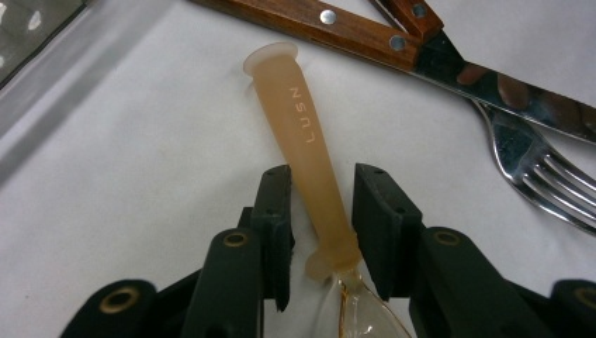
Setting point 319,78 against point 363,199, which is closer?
point 363,199

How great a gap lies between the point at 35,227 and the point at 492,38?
193 mm

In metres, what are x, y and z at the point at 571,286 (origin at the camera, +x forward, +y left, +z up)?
(0.058, -0.052, -0.022)

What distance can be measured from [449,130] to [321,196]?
6.6 cm

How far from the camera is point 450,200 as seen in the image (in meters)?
0.116

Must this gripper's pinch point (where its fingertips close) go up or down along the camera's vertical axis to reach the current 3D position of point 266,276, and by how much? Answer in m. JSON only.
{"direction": "down", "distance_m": 0.017}

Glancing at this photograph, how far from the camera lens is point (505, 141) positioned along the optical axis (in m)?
0.118

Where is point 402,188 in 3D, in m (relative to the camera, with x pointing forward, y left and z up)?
(0.116, -0.040, -0.007)

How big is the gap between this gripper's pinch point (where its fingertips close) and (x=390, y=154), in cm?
3.0

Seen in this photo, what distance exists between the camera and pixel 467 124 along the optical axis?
12.2 cm

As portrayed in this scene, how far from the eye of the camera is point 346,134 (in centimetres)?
11.8

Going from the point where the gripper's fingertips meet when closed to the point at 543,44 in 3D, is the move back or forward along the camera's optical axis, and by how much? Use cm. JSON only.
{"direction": "forward", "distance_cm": 1.8}

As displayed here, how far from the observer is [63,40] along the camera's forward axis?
0.117 metres

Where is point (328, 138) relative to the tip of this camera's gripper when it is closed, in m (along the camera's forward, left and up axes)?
(0.004, -0.002, 0.019)

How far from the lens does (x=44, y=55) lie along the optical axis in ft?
0.377

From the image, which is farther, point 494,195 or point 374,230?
point 494,195

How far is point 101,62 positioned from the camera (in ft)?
0.384

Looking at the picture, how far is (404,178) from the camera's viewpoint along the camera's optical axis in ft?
0.383

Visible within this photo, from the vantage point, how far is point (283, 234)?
0.070m

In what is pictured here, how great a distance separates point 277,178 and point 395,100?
6.4cm

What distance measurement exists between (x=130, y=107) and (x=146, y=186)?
0.031 metres

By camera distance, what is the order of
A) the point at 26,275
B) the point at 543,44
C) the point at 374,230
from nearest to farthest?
1. the point at 374,230
2. the point at 26,275
3. the point at 543,44

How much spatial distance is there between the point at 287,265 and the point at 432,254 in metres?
0.032

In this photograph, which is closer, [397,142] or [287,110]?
[287,110]

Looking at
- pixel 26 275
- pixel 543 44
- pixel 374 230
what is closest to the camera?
pixel 374 230

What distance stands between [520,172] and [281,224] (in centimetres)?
10.2

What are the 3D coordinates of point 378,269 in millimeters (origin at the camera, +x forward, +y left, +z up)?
(78, -21, -26)
